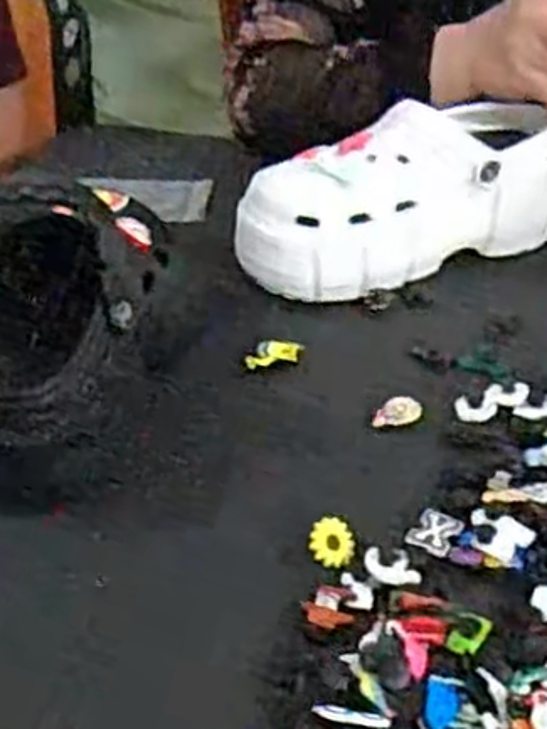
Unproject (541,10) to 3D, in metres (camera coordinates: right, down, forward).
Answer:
(0.176, -0.231, 0.709)

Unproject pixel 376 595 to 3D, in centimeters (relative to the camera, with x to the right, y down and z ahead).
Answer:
(4.7, 10.6, 48.4)

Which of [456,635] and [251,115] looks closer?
[456,635]

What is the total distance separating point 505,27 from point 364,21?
0.709 feet

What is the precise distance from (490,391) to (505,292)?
0.451 feet

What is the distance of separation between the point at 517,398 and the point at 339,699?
0.24 metres

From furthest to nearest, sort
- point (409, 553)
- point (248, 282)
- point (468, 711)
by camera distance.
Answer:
point (248, 282) → point (409, 553) → point (468, 711)

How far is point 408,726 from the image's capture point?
1.377 feet

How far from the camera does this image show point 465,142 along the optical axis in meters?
0.70

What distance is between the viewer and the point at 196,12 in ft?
6.82

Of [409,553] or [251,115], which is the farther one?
[251,115]

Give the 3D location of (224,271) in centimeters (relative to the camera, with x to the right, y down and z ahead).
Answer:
(-3.1, -5.8, 68.4)

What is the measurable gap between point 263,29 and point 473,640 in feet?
1.89

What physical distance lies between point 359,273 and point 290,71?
0.756 feet

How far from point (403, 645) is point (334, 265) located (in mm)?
309

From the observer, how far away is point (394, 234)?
0.70m

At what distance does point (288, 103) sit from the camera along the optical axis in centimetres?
85.7

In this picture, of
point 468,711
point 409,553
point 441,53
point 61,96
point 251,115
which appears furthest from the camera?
point 61,96

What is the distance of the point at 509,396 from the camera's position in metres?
0.61

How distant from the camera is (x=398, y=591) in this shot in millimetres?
483

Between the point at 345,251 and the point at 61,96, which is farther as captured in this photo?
the point at 61,96

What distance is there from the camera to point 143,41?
6.954 feet

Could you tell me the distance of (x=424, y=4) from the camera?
920mm
